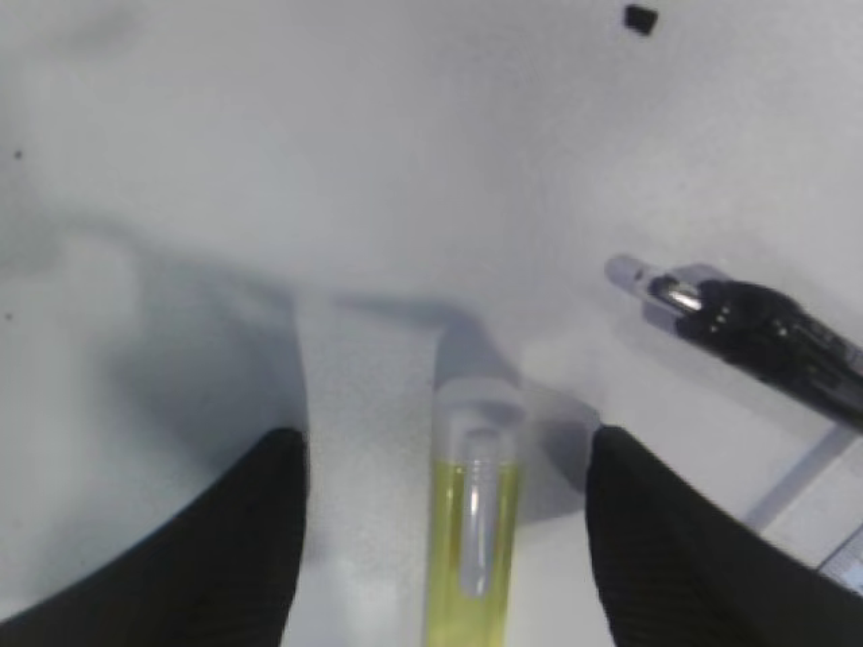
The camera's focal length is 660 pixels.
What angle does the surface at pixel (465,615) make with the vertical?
83°
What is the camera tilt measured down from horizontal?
71°
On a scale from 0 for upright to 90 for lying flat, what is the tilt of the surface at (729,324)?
68°
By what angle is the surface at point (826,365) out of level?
4°
